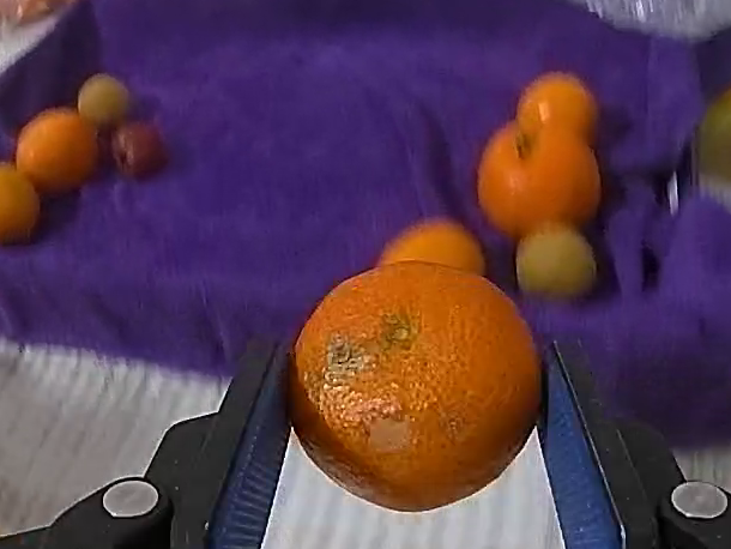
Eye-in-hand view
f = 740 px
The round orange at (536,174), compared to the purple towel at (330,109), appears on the right side in the image.
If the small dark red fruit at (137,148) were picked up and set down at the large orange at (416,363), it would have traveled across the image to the right.
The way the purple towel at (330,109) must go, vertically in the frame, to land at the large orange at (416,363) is down.
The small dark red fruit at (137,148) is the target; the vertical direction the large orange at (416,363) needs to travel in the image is up.
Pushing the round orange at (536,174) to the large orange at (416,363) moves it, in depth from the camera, closer
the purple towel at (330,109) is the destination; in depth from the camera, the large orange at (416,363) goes farther
